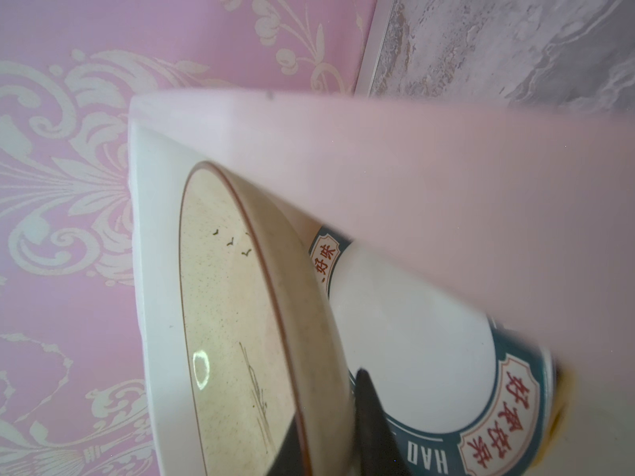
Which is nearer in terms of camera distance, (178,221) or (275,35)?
(178,221)

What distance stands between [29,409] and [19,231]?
15.8 centimetres

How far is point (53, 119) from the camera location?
0.17 metres

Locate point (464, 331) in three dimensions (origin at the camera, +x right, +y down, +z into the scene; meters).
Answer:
(0.086, 0.051, 0.150)

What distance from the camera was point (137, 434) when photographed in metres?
0.33

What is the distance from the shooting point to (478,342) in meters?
0.14

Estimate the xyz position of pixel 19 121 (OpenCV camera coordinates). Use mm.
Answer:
(-166, -61, 162)

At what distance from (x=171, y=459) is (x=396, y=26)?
35.4 cm

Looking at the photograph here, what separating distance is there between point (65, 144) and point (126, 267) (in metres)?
0.10

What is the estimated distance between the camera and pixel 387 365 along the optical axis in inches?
7.97

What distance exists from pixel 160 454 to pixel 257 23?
302 mm

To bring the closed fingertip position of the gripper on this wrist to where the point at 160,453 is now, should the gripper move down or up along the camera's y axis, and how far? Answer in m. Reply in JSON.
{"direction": "down", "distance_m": 0.096}

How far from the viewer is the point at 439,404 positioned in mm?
169

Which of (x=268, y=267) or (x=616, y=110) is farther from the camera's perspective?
(x=616, y=110)

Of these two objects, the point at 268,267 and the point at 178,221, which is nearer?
the point at 268,267

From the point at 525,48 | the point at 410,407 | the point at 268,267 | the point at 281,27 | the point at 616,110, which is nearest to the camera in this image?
the point at 268,267

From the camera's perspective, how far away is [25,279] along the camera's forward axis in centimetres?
20.0

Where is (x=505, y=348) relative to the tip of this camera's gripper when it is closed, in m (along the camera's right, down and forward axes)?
(0.089, 0.004, 0.034)

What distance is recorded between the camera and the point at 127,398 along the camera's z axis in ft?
0.98

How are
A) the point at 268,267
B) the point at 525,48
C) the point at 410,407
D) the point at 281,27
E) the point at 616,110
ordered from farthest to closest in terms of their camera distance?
the point at 281,27 → the point at 410,407 → the point at 525,48 → the point at 616,110 → the point at 268,267

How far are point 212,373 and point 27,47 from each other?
0.678 ft

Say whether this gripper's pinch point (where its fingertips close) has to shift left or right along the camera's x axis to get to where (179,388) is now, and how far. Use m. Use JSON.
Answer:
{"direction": "left", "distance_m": 0.114}

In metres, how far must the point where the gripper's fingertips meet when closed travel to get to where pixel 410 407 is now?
0.13

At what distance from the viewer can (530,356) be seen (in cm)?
12.0

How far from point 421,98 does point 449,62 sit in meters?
0.03

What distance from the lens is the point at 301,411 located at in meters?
0.06

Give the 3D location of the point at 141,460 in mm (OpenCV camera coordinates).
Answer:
(-217, 260, 358)
